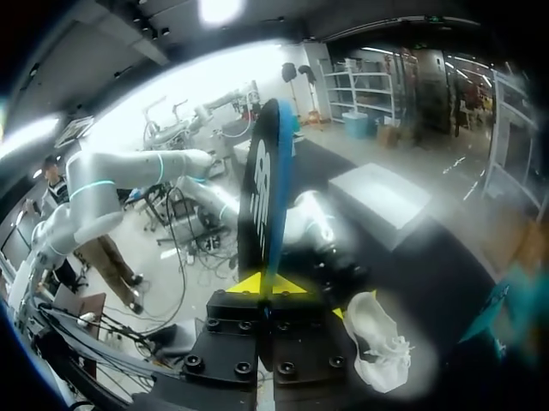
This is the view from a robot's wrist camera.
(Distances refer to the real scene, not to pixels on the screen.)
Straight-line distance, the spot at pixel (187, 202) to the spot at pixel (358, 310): 1.88 m.
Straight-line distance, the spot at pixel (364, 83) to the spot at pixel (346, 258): 4.22 m.
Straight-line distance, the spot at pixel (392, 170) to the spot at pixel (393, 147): 0.95 m.
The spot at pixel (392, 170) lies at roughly 2.13 m from the camera.
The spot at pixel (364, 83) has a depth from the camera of 2.88 m.
